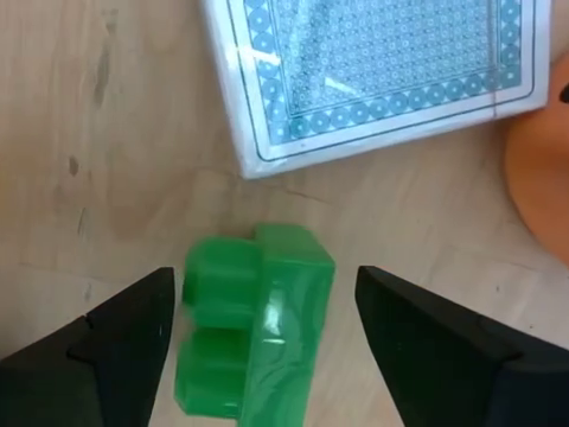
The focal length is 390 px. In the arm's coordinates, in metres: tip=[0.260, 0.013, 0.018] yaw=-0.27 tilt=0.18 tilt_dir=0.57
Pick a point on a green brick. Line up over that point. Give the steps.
Green brick: at (254, 319)
Going straight down, the gripper lands at: (264, 279)
Error right in the image ≈ -0.005 m
Error up in the image ≈ -0.007 m
Image right, in the arm's axes = (cos(yaw), sin(yaw)) = (cos(-0.27), sin(-0.27)) = (0.964, -0.267)
Image up, in the arm's axes = (-sin(yaw), cos(yaw)) = (0.267, 0.964)
Move = error right · image right + error up · image up = -0.005 · (0.964, -0.267) + (-0.007) · (0.267, 0.964) = (-0.007, -0.005) m
Target = tip + move = (0.260, 0.013) + (-0.007, -0.005) = (0.253, 0.008) m
Length of the move = √((-0.007)² + (-0.005)²) = 0.009 m
Lined up already (within 0.02 m)? 0.009 < 0.02, so yes
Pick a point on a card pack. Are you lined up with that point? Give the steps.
Card pack: at (381, 71)
Going straight down, the gripper lands at: (264, 279)
Error right in the image ≈ 0.030 m
Error up in the image ≈ 0.057 m
Image right, in the arm's axes = (cos(yaw), sin(yaw)) = (cos(-0.27), sin(-0.27)) = (0.964, -0.267)
Image up, in the arm's axes = (-sin(yaw), cos(yaw)) = (0.267, 0.964)
Move = error right · image right + error up · image up = 0.030 · (0.964, -0.267) + 0.057 · (0.267, 0.964) = (0.044, 0.047) m
Target = tip + move = (0.260, 0.013) + (0.044, 0.047) = (0.304, 0.060) m
Length of the move = √(0.044² + 0.047²) = 0.064 m
Lined up (within 0.02 m)? 0.064 ≥ 0.02, so no
